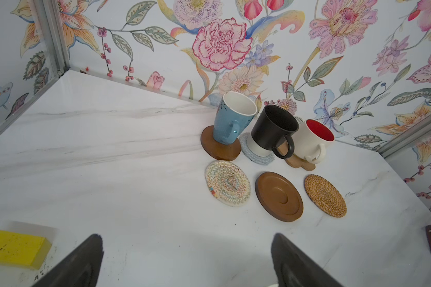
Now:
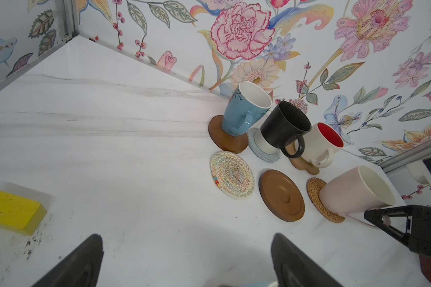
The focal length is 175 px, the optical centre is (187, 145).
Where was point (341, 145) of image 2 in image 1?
[332, 138]
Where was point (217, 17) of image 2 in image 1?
[196, 35]
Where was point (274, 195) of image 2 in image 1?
[271, 197]
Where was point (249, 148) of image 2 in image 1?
[242, 154]
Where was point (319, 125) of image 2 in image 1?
[308, 122]
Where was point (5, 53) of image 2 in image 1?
[3, 98]
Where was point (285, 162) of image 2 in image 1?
[280, 162]
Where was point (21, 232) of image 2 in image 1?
[29, 268]
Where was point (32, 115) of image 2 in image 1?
[31, 154]
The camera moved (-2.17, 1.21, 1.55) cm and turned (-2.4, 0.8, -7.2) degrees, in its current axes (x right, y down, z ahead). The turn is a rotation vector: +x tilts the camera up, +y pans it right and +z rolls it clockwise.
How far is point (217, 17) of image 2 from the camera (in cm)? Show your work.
Same point in image 1: (196, 35)
Lens distortion: small, but non-square pixels can throw off triangulation
Estimated depth ≈ 44.2 cm
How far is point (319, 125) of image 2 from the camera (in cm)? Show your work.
Same point in image 1: (308, 122)
Lens distortion: small
Corrected for the turn = (308, 122) rotated by (2.4, -0.8, 7.2) degrees = (307, 130)
Parallax in x = 307 - 319 = -12 px
Pixels from centre = 307 - 187 = 120 px
Depth = (focal length × move right - pixels from centre × move ahead) / parallax = (175 × (-2.17) - 120 × 1.55) / (-12) = (-379.75 - 186) / (-12) = -565.75 / (-12) = 47.1 cm
